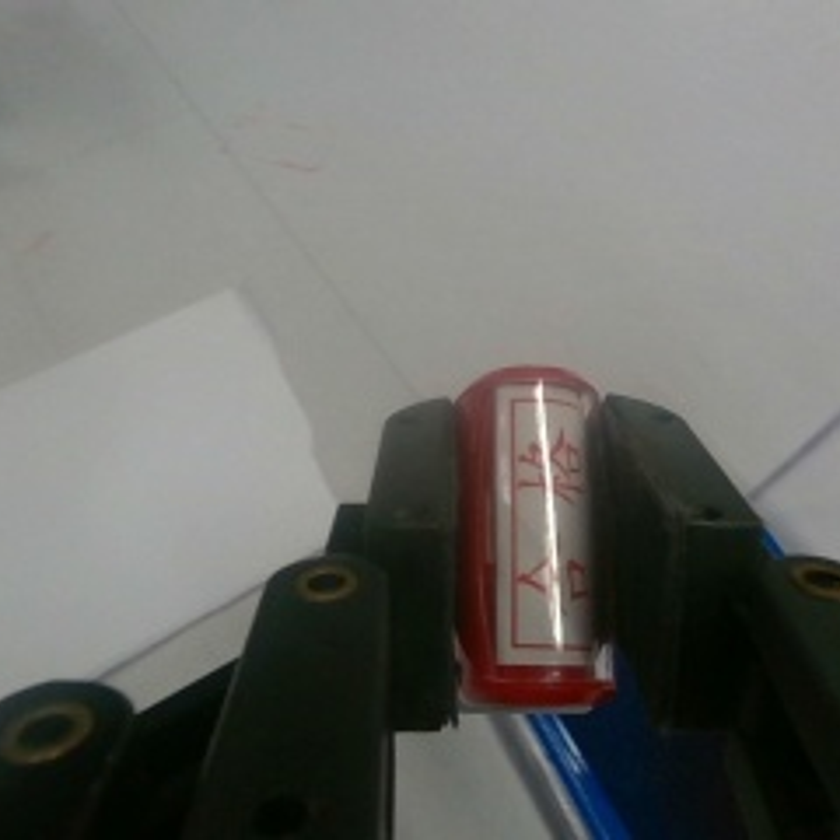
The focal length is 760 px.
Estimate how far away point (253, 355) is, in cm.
25.6
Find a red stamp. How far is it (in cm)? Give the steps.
Location: (526, 526)
Endpoints: (522, 368), (535, 707)
Size in the image = √((535 − 522)² + (707 − 368)²) = 339 px
True size ≈ 4.1 cm
Distance = focal length × true size ÷ size in the image = 760 × 4.1 ÷ 339 = 9.2 cm
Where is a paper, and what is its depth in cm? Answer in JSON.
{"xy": [50, 540], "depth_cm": 22.1}
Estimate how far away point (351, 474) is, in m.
0.23
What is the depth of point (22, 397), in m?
0.25
